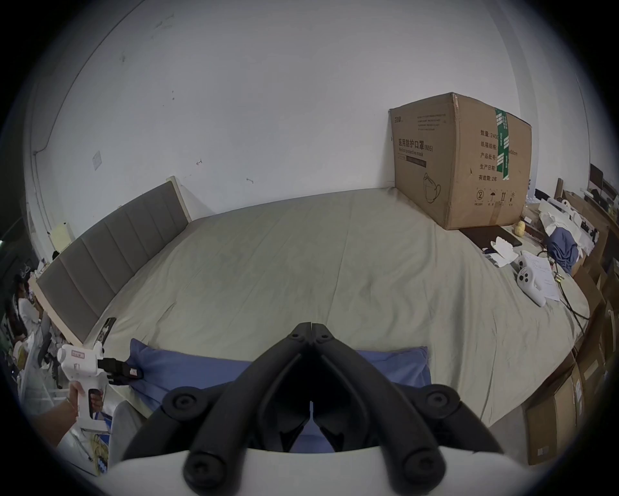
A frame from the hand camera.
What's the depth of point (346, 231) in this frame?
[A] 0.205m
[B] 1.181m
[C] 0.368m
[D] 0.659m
[D] 0.659m
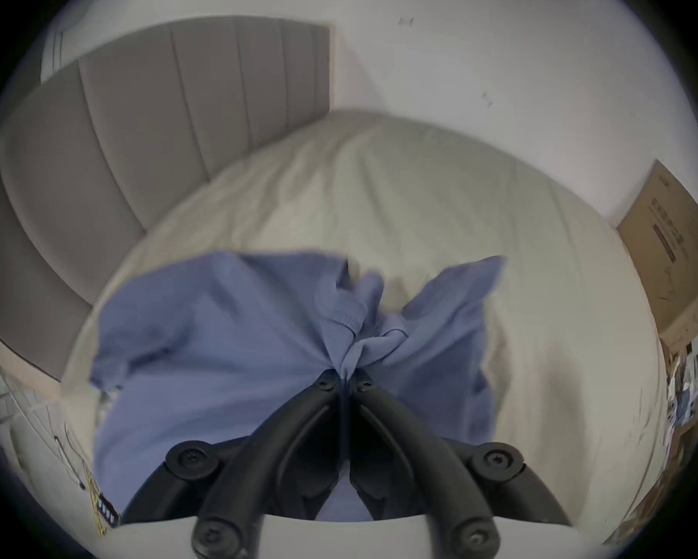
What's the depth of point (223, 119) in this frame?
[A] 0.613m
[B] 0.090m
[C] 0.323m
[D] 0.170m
[C] 0.323m
